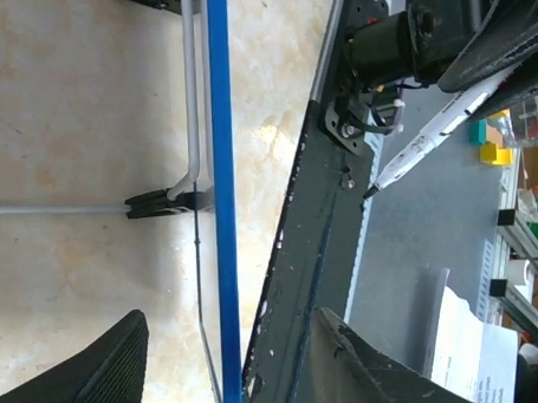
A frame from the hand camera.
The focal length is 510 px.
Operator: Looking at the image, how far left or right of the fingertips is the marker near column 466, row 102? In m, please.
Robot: right by 0.097 meters
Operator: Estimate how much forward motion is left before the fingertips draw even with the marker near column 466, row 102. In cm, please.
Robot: ~10.1 centimeters
